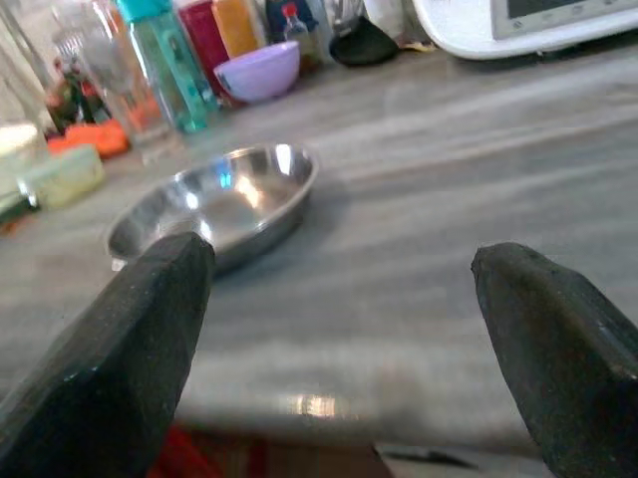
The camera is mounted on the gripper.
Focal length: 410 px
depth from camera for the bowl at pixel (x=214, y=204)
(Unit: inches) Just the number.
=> 12.0
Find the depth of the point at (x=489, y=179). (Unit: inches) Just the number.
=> 9.2
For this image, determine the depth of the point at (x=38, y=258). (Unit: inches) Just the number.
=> 14.4
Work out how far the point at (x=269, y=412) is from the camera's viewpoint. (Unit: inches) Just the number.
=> 5.9
